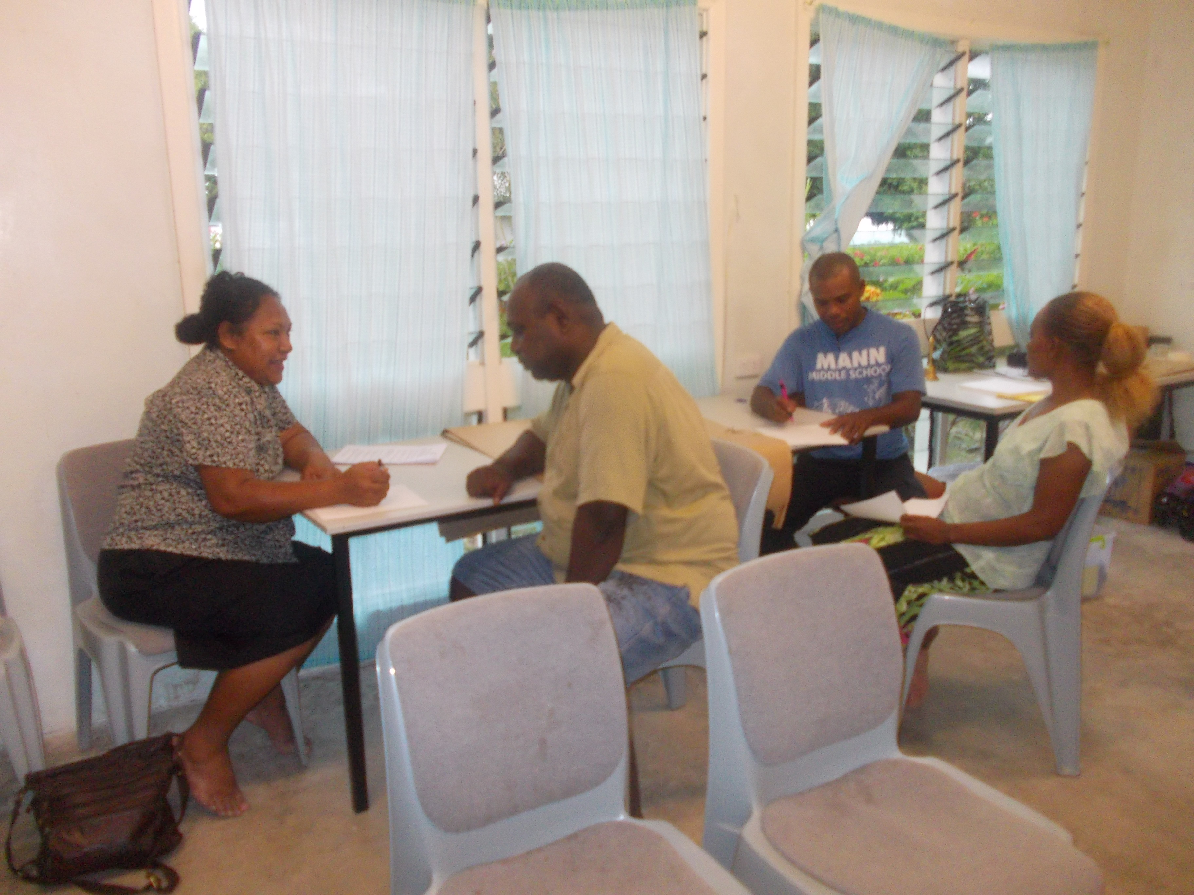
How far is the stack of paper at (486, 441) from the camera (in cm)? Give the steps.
Opposite edges: (442, 434), (531, 425)
Real span ≈ 29.6 cm
Span in the image = √((531 - 442)² + (434 - 425)²) = 89 px
Focal length ≈ 860 px
Distance from the camera = focal length × real span / span in the image = 860 × 29.6 / 89 = 286.0 cm
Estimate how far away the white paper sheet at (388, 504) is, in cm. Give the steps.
Opposite edges: (307, 516), (417, 494)
Real span ≈ 27.9 cm
Span in the image = √((417 - 307)² + (516 - 494)²) = 112 px
Distance from the camera = focal length × real span / span in the image = 860 × 27.9 / 112 = 214.2 cm
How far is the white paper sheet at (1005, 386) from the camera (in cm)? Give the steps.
Opposite edges: (961, 383), (1050, 389)
Real span ≈ 37.0 cm
Span in the image = √((1050 - 961)² + (389 - 383)²) = 89 px
Distance from the camera = focal length × real span / span in the image = 860 × 37.0 / 89 = 357.5 cm
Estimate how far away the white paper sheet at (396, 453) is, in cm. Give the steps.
Opposite edges: (331, 457), (444, 451)
Real span ≈ 35.2 cm
Span in the image = √((444 - 331)² + (457 - 451)²) = 113 px
Distance from the camera = focal length × real span / span in the image = 860 × 35.2 / 113 = 267.9 cm
